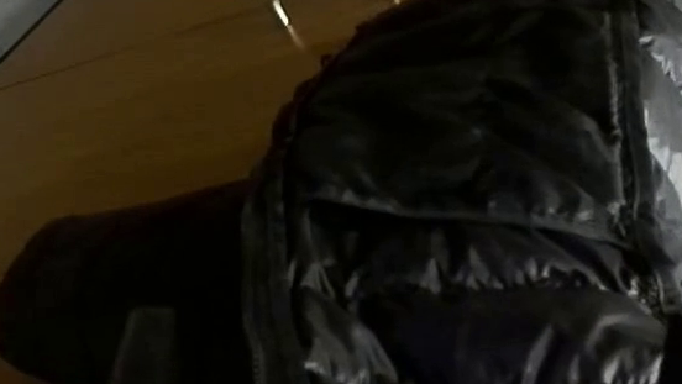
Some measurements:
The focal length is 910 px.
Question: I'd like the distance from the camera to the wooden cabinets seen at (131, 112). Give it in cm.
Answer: Its depth is about 74.5 cm.

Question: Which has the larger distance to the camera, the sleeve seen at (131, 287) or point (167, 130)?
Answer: point (167, 130)

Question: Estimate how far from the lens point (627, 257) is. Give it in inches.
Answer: Maybe 11.9 in.

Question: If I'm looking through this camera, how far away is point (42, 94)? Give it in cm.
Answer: It's roughly 91.0 cm from the lens.

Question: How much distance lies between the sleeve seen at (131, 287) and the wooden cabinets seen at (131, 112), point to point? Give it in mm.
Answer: Best guess: 370 mm.

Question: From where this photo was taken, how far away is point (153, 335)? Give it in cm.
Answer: 13.9 cm, roughly.

